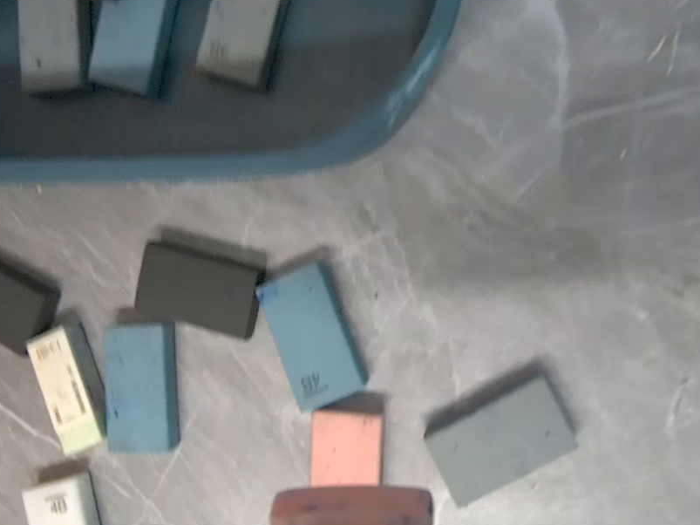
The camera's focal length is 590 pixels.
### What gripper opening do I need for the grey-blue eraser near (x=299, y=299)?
about 1.0 in

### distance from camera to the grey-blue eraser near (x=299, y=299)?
about 8.0 in

